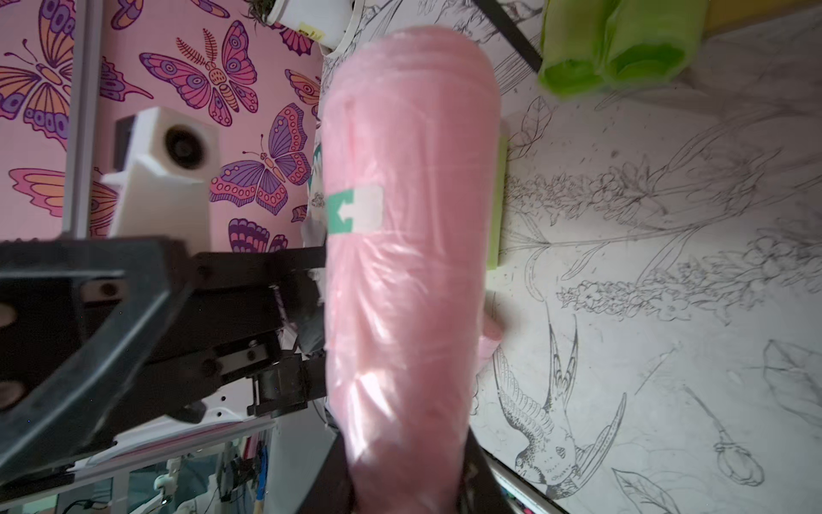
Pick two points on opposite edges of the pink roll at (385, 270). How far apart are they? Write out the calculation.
Physical size ≈ 3.8 cm
Endpoints: (327, 270), (484, 270)
Apparent size = 484 - 327 = 157 px
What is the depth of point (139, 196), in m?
0.143
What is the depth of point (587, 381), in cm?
24.4
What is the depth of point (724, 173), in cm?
19.2
